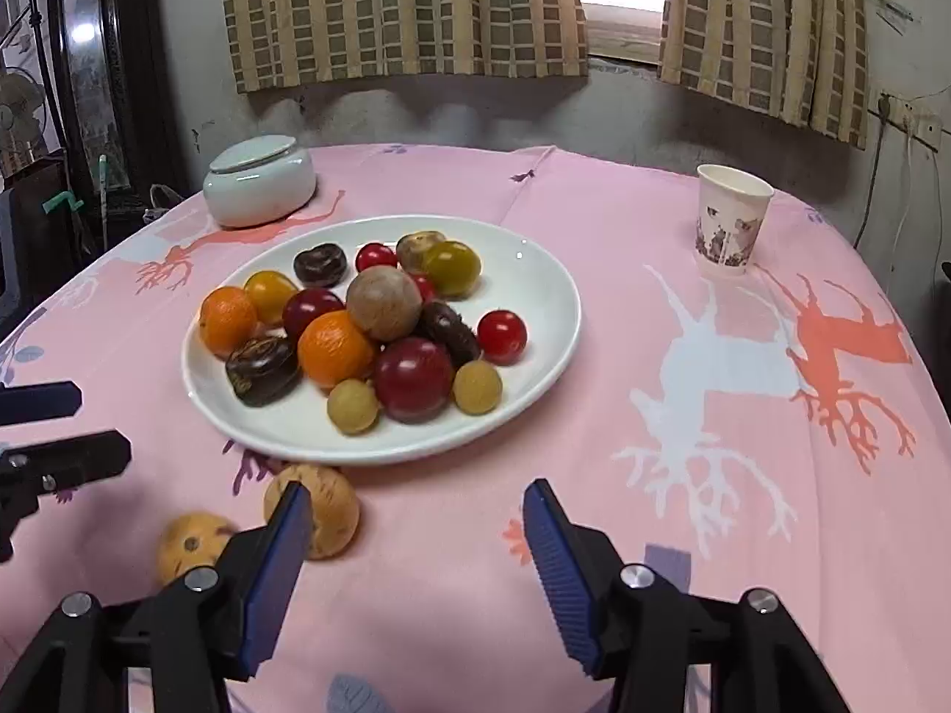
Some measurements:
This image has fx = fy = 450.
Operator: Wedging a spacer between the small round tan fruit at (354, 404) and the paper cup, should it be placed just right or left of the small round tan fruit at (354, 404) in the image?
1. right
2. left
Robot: 1.
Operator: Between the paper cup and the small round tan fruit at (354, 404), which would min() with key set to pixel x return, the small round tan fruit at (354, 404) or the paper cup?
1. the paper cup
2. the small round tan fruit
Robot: 2.
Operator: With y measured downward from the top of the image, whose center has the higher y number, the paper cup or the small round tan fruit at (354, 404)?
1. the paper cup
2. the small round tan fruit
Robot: 2.
